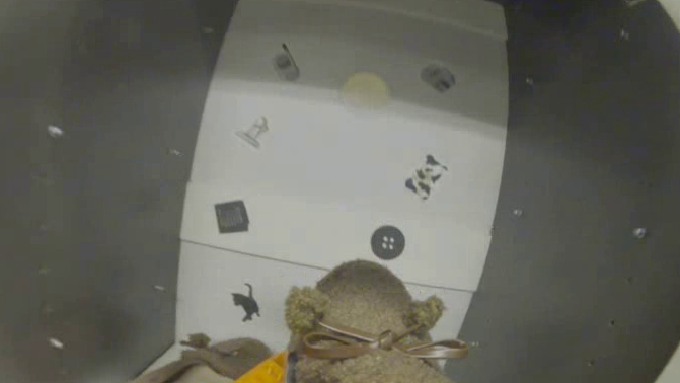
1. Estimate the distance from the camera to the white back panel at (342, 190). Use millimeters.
342 mm
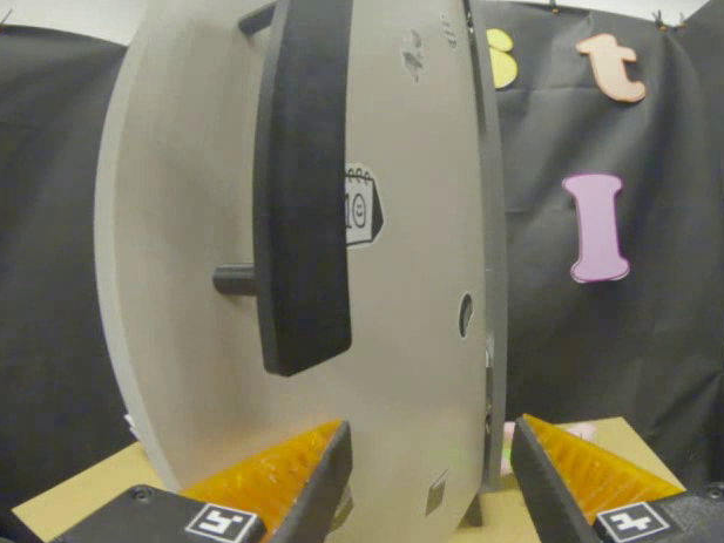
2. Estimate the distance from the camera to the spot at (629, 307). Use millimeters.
726 mm
